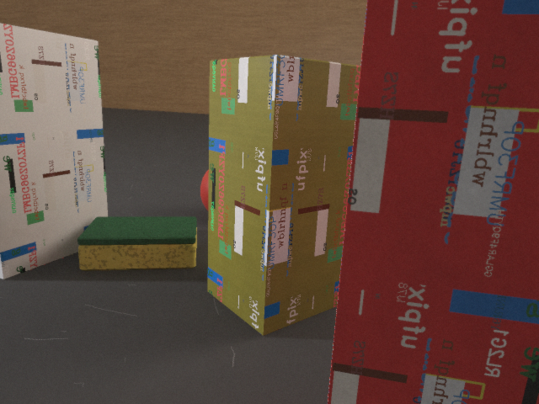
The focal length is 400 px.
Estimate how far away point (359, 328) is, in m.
0.099
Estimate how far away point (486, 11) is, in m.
0.077
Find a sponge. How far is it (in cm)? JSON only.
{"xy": [138, 243], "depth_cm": 30.4}
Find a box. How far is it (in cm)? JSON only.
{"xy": [279, 184], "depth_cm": 21.3}
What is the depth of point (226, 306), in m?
0.261
